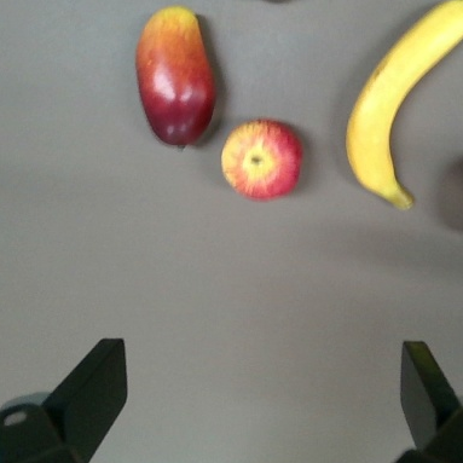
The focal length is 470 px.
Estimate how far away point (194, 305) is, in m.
0.496
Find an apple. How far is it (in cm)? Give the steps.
Pixel: (262, 150)
Endpoints: (261, 119), (261, 200)
Size in pixels = 200 − 119 = 81 px
Actual size ≈ 6.9 cm
Depth = focal length × actual size ÷ size in pixels = 470 × 6.9 ÷ 81 = 40.0 cm
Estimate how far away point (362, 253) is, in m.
0.467
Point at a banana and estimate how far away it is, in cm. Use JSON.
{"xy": [443, 27], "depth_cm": 38.6}
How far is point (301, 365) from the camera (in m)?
0.498
